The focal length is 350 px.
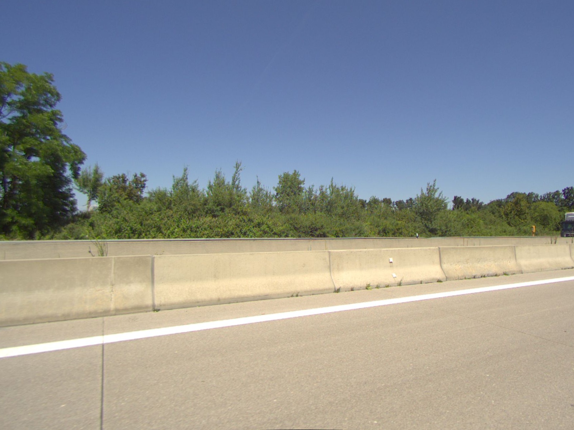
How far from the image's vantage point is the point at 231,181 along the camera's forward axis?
36943 mm

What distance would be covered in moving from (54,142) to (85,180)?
381 inches

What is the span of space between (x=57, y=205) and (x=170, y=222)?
877 centimetres

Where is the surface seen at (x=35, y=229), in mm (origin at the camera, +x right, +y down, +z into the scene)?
(-17468, 950, 25635)

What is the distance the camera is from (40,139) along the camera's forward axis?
2531cm

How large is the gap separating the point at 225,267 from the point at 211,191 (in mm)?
29579

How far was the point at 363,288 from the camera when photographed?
7.38m

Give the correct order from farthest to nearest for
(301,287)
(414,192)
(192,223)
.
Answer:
(414,192) → (192,223) → (301,287)

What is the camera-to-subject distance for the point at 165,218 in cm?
2999

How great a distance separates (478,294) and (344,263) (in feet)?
9.05

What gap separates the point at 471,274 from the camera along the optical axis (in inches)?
369

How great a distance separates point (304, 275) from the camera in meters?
7.16

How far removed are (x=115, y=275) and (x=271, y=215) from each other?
30.3 m

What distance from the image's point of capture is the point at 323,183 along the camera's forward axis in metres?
44.5

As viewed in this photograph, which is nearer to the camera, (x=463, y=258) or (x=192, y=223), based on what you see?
(x=463, y=258)

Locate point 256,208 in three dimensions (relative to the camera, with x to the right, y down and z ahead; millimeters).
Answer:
(-3067, -692, 36022)

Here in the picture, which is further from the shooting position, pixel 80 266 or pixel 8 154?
pixel 8 154

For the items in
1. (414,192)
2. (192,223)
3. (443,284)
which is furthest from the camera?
(414,192)

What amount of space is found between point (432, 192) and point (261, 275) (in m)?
42.8

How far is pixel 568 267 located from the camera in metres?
11.1

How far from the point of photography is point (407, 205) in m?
45.4

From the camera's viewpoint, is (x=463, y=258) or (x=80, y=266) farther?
(x=463, y=258)

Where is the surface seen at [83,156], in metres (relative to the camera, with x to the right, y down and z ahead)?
(-16.01, -4.44, 28.84)
